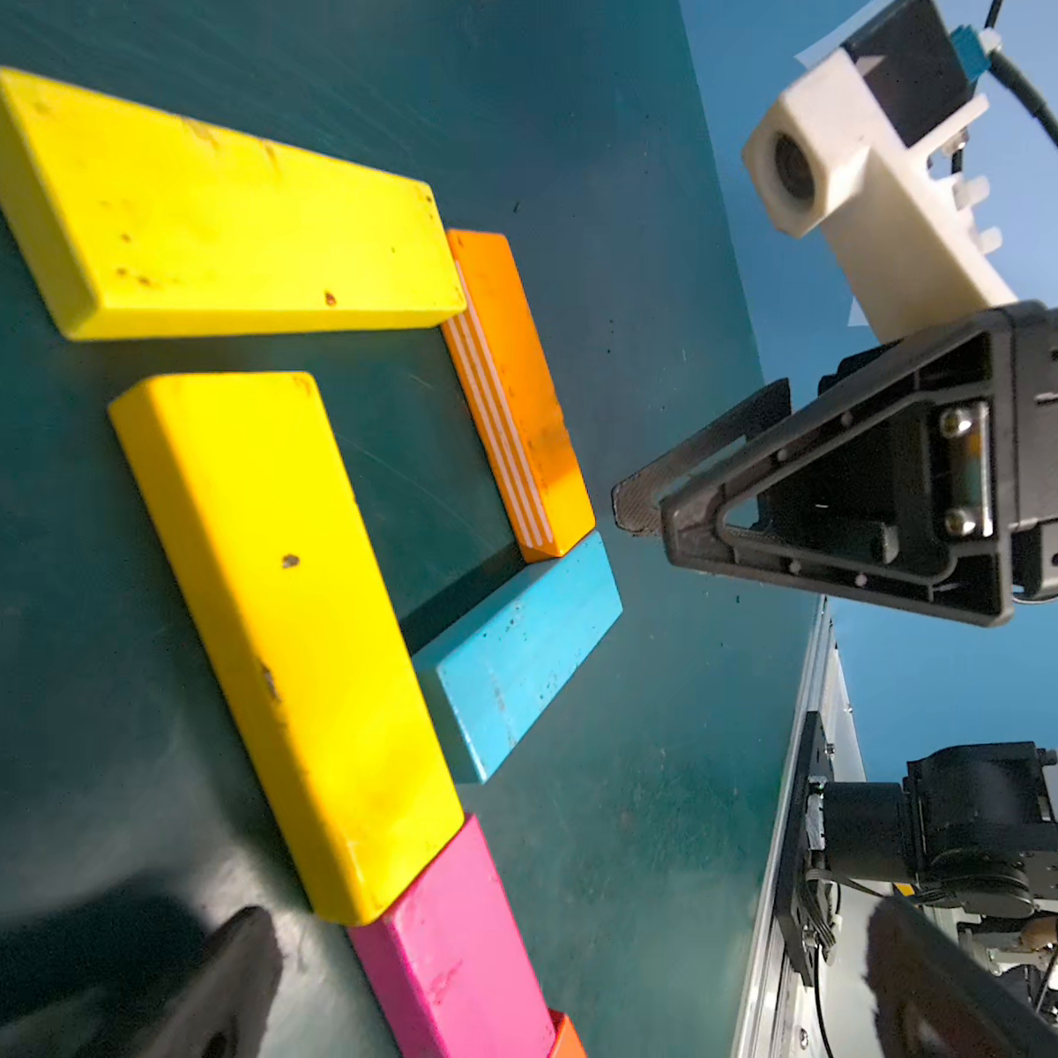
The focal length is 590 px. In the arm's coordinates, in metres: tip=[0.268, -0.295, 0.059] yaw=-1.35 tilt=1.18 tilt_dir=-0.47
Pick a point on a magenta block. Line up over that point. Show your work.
Magenta block: pixel (444, 960)
Going straight down, the gripper lands at: (421, 880)
Offset right in the image ≈ 0.009 m
Offset up in the image ≈ -0.014 m
Image right, in the arm's axes = (cos(yaw), sin(yaw)) = (cos(-1.35), sin(-1.35)) = (0.219, -0.976)
Image up, in the arm's axes = (-sin(yaw), cos(yaw)) = (0.976, 0.219)
Move = offset right × image right + offset up × image up = 0.009 × (0.219, -0.976) + (-0.014) × (0.976, 0.219) = (-0.012, -0.012) m
Target = tip + move = (0.268, -0.295) + (-0.012, -0.012) = (0.256, -0.307) m
Length of the move = √((-0.012)² + (-0.012)²) = 0.017 m
Lined up before moving (within 0.02 m)? 0.017 < 0.02, so yes
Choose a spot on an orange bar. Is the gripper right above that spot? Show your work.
Orange bar: pixel (497, 358)
Going straight down, the gripper lands at: (421, 880)
Offset right in the image ≈ 0.012 m
Offset up in the image ≈ 0.115 m
Image right, in the arm's axes = (cos(yaw), sin(yaw)) = (cos(-1.35), sin(-1.35)) = (0.219, -0.976)
Image up, in the arm's axes = (-sin(yaw), cos(yaw)) = (0.976, 0.219)
Move = offset right × image right + offset up × image up = 0.012 × (0.219, -0.976) + 0.115 × (0.976, 0.219) = (0.115, 0.013) m
Target = tip + move = (0.268, -0.295) + (0.115, 0.013) = (0.383, -0.282) m
Length of the move = √(0.115² + 0.013²) = 0.116 m
Lined up (within 0.02 m)? 0.116 ≥ 0.02, so no
